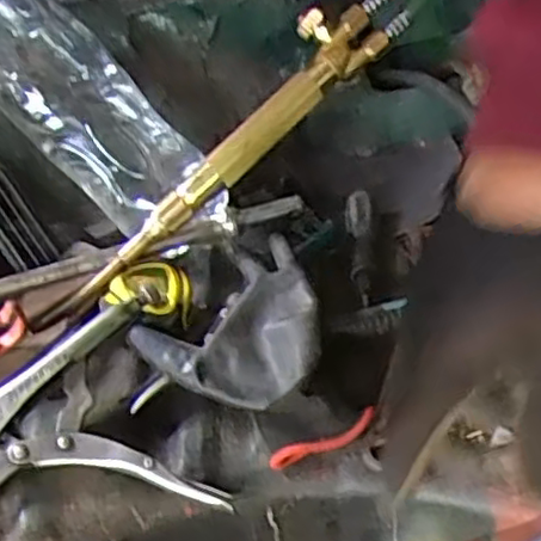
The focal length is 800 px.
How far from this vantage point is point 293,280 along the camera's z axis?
0.584 meters

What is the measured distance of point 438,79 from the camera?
830mm

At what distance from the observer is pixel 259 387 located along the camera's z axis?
54.0 cm

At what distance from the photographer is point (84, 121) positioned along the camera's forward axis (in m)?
0.687

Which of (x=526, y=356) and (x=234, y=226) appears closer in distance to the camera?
(x=526, y=356)

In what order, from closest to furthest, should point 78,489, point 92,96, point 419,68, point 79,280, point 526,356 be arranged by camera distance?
point 526,356 → point 78,489 → point 79,280 → point 92,96 → point 419,68

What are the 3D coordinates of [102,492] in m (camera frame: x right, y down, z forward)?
(-0.112, 0.148, 0.522)

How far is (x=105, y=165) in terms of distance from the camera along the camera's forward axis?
674 millimetres

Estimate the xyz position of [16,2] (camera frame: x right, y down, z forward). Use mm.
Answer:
(-231, -242, 742)

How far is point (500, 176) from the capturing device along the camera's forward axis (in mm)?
315

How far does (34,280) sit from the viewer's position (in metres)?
0.631

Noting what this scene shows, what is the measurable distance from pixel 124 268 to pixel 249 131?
0.471ft

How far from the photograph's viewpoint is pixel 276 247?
623mm

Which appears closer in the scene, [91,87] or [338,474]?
[338,474]

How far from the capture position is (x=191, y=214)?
2.081 feet

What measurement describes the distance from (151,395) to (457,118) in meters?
0.438

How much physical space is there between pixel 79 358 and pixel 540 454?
0.339m

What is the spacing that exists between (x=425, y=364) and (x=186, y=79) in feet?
1.737

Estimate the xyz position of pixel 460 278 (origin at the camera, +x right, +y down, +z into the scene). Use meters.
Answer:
(0.078, 0.004, 0.331)

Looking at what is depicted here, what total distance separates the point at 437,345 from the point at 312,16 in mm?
362

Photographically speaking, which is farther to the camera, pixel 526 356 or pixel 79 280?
pixel 79 280

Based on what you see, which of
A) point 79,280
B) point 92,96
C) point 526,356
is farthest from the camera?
point 92,96

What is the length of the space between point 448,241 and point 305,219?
352mm
